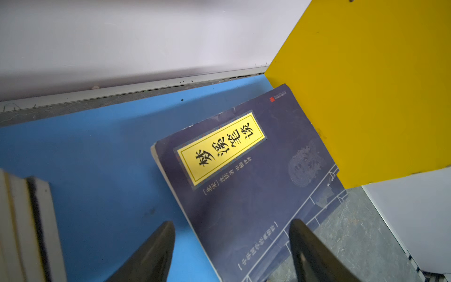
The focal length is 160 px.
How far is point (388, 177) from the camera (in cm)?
16.4
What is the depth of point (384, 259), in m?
0.38
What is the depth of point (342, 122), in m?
0.18
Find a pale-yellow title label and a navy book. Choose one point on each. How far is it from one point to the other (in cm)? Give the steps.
Pale-yellow title label: pixel (205, 155), depth: about 13.5 cm
Navy book: pixel (248, 166), depth: about 15.1 cm
Offset in the image plane: about 4.0 cm
Depth offset = 15.1 - 13.5 = 1.6 cm
Straight-line distance = sqrt(offset in the image plane^2 + depth offset^2) = sqrt(4.0^2 + 1.6^2) = 4.3 cm
